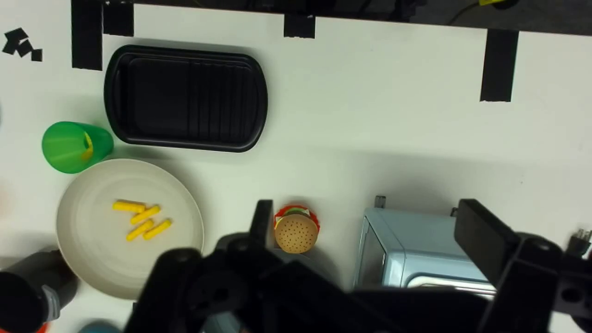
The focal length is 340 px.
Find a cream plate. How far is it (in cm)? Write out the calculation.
Position in the image: (92, 263)
Opposite edges: (68, 264), (182, 183)
Size in pixels = √((182 − 68)² + (264 − 183)²) = 140 px
Actual size ≈ 23.1 cm
Depth = focal length × actual size ÷ size in pixels = 340 × 23.1 ÷ 140 = 56.1 cm
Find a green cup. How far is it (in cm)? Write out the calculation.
Position in the image: (62, 148)
Opposite edges: (74, 173), (80, 123)
Size in pixels = √((80 − 74)² + (173 − 123)²) = 50 px
Actual size ≈ 8.0 cm
Depth = focal length × actual size ÷ size in pixels = 340 × 8.0 ÷ 50 = 54.4 cm
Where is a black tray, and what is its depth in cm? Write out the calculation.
Position in the image: (162, 101)
Opposite edges: (103, 92), (267, 105)
Size in pixels = √((267 − 103)² + (105 − 92)²) = 165 px
Actual size ≈ 25.9 cm
Depth = focal length × actual size ÷ size in pixels = 340 × 25.9 ÷ 165 = 53.4 cm
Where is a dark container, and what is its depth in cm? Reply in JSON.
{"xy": [27, 292], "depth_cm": 51.3}
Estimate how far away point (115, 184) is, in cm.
58.0
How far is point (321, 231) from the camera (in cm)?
59.7
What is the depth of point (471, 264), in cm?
37.8
